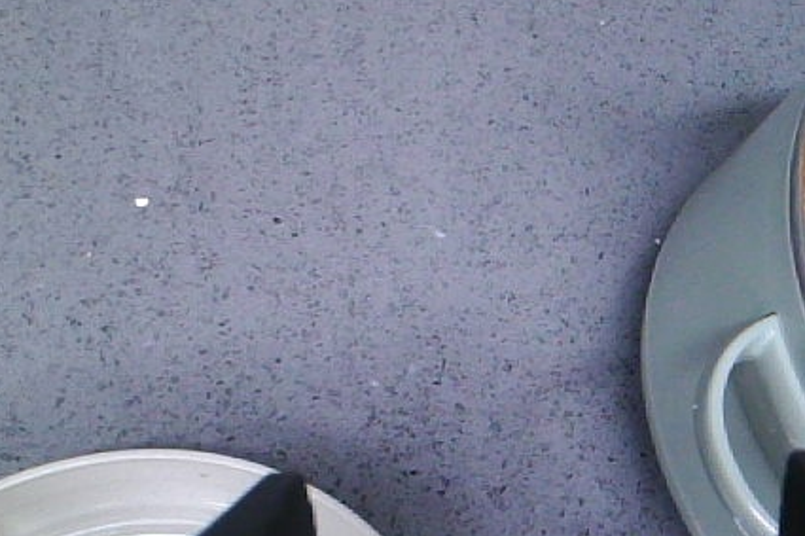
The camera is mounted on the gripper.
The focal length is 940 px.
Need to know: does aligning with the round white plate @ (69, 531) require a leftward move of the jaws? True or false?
true
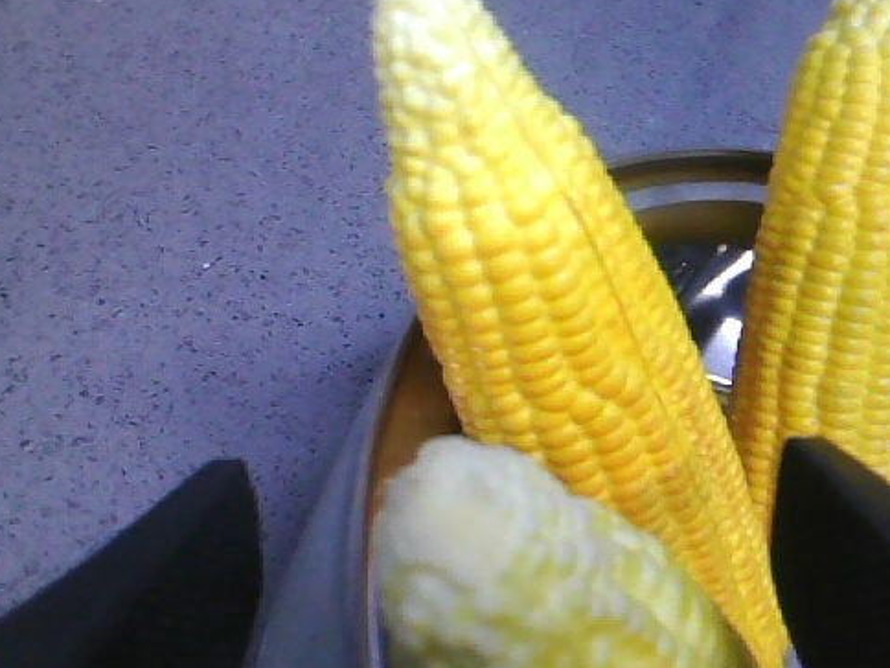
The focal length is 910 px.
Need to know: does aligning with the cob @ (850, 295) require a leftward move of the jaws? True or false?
false
